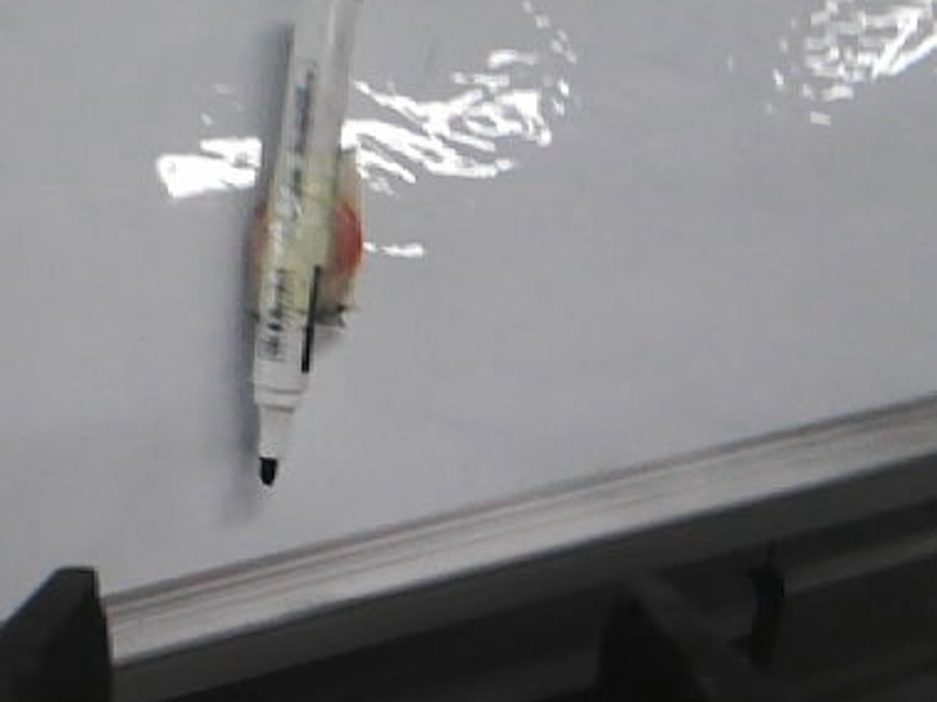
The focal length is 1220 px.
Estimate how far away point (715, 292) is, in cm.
35.2
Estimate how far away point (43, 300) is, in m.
0.311
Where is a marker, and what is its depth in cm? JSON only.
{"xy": [297, 213], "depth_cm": 30.0}
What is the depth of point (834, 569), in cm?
47.0
